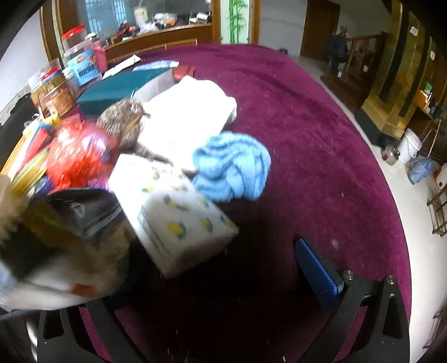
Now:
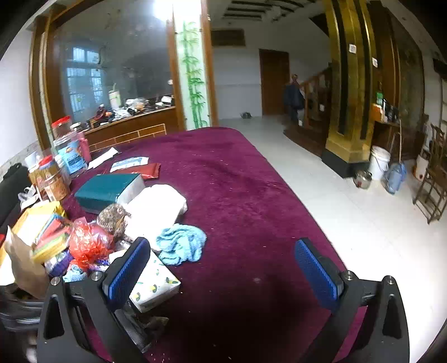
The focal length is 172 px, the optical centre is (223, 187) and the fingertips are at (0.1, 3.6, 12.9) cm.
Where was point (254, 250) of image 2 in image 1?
[331, 197]
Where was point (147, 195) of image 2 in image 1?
[178, 90]
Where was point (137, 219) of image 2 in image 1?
[159, 123]
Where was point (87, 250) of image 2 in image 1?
[68, 164]
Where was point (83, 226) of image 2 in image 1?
[71, 126]
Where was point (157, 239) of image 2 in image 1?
[195, 153]
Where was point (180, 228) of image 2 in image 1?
[241, 139]
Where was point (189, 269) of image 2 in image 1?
[243, 214]
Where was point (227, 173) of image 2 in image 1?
[285, 90]
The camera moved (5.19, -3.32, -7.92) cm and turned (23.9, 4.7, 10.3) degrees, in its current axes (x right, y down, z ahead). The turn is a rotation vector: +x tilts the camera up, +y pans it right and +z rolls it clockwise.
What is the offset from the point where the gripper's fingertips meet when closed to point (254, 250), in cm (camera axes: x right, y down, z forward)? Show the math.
Same point in image 1: (331, 197)
Lens distortion: too large to triangulate
Depth ~ 20.7 cm
Right of the camera ~ 4.0 cm
Down from the camera ~ 7.9 cm
Offset = (right, down, depth) - fingertips = (4.0, 7.9, 20.7) - (0.1, 3.6, 12.9) = (3.9, 4.3, 7.8) cm
If I closed now, would that point be between the fingertips? no
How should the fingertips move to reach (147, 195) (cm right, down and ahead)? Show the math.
Same point in image 1: (178, 90)
Lens distortion: too large to triangulate
Depth ~ 27.2 cm
Right of the camera ~ -12.9 cm
Down from the camera ~ 1.2 cm
Offset = (right, down, depth) - fingertips = (-12.9, 1.2, 27.2) - (0.1, 3.6, 12.9) = (-13.0, -2.4, 14.3) cm
If I closed now, would that point be between the fingertips? no
